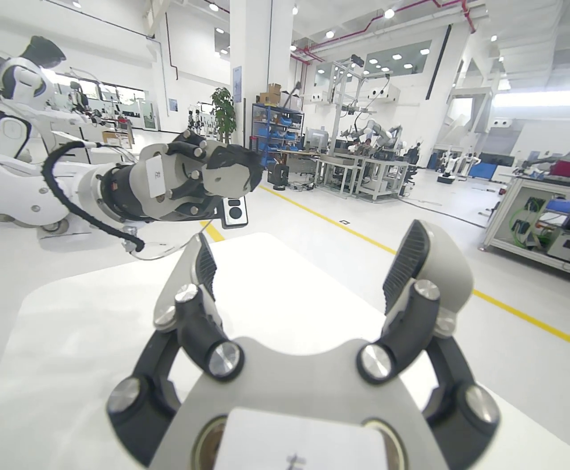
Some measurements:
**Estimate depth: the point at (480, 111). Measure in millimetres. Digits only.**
5372

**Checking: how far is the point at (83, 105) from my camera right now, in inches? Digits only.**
144.1

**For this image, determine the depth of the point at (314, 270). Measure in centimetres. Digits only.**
63.1

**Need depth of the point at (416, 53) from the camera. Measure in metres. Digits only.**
5.555

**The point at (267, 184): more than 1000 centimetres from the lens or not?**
No.

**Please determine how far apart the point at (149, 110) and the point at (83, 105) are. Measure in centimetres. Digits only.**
235.1

